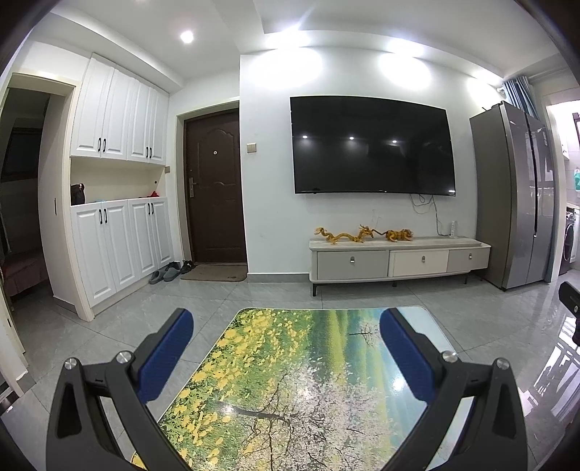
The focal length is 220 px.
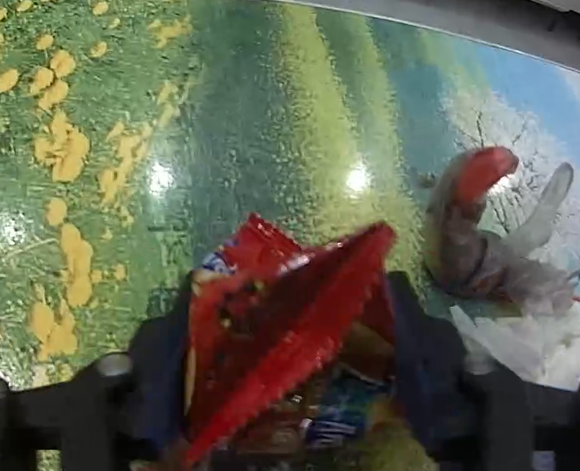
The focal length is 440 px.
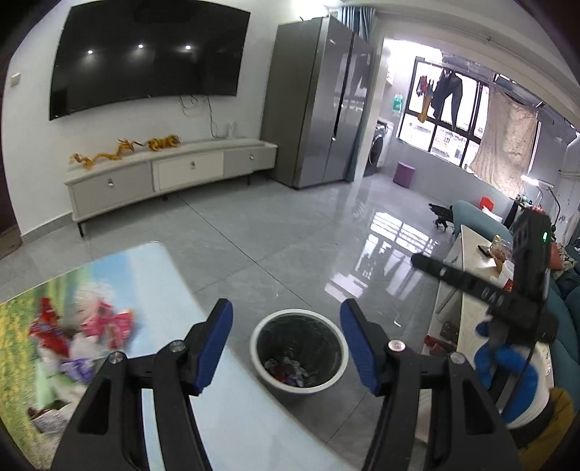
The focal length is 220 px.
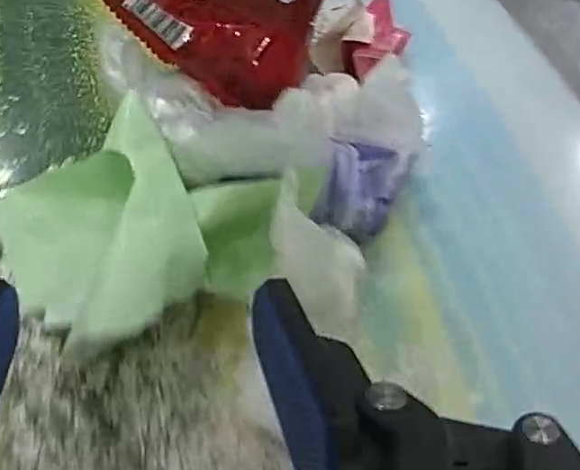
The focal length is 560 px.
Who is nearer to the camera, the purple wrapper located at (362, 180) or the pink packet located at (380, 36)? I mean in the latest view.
The purple wrapper is nearer.
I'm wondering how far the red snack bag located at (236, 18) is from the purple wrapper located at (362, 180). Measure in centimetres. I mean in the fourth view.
Roughly 7 cm in a straight line.
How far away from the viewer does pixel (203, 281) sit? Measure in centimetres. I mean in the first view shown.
About 221 cm.
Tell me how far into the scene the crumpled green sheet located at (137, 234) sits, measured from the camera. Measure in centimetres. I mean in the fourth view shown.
Somewhere near 14 cm.
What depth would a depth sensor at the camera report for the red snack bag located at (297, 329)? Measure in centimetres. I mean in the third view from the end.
The camera is 9 cm from the red snack bag located at (297, 329).
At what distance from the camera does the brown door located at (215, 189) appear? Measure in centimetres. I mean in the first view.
Somewhere near 264 cm.
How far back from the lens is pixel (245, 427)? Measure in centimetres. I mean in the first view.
Looks like 26 cm.
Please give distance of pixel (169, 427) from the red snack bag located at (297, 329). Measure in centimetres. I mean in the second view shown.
Around 3 cm, point to point.
